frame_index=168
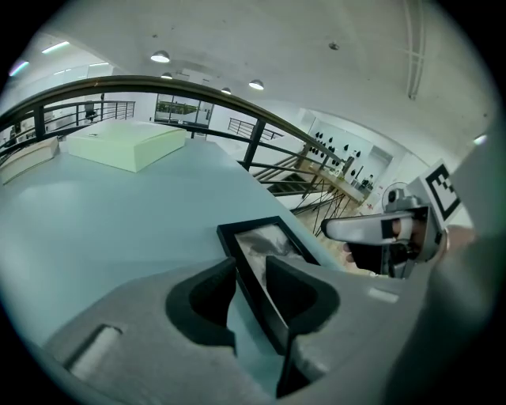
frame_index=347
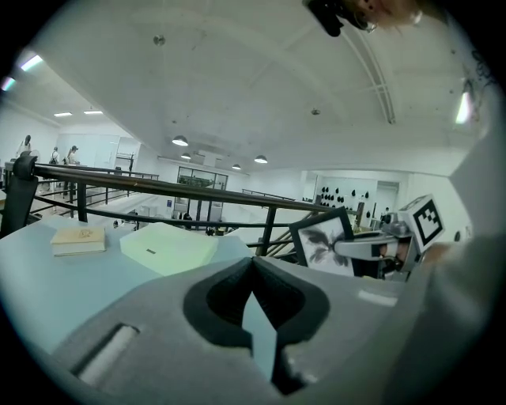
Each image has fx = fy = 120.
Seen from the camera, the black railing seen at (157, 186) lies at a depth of 2 feet.
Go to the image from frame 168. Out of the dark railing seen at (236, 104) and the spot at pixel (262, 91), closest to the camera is the dark railing seen at (236, 104).
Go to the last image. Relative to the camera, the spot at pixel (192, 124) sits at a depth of 12 feet.
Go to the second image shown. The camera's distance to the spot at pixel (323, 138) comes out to 11 feet.
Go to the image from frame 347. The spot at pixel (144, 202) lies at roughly 13 feet from the camera.
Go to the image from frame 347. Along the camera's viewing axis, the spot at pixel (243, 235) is 8 feet out.
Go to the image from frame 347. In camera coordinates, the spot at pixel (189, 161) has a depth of 19 feet.
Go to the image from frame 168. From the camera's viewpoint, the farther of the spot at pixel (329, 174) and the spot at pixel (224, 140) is the spot at pixel (224, 140).
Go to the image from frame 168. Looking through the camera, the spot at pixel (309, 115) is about 12 feet away.
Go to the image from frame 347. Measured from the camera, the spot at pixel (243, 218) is 20 feet away.
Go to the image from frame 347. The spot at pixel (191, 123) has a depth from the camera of 11 feet.
